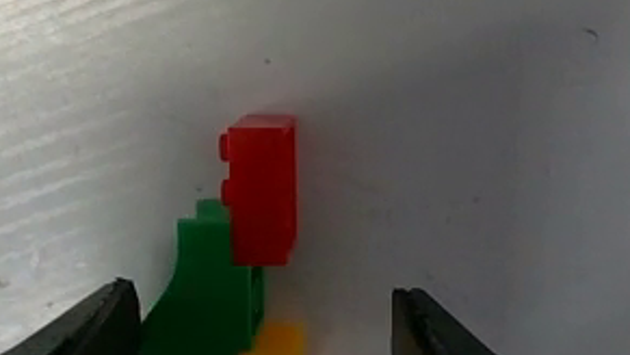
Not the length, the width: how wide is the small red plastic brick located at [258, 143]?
About 0.5 inches.
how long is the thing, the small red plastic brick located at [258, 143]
About 1.0 inches.
